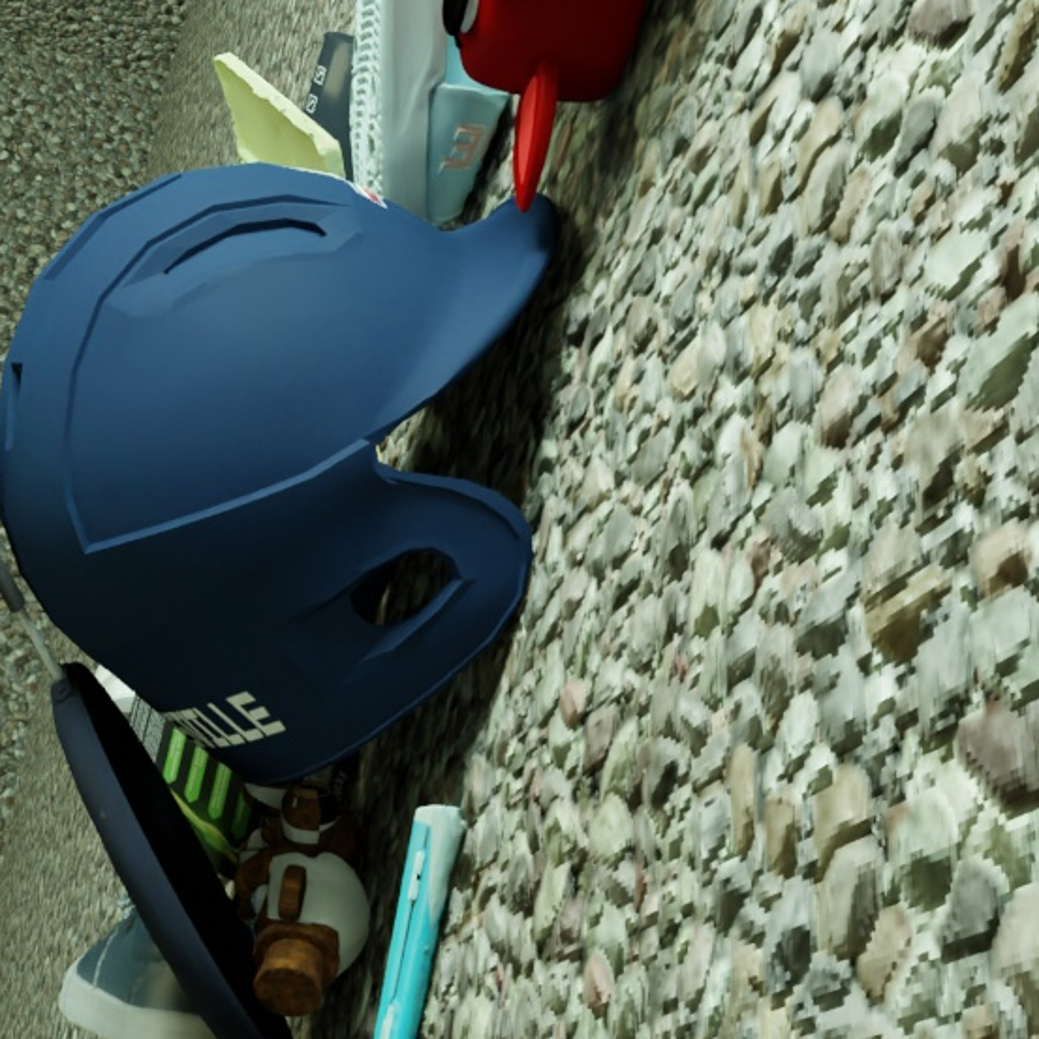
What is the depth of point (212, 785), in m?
0.85
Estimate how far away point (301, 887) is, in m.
0.70
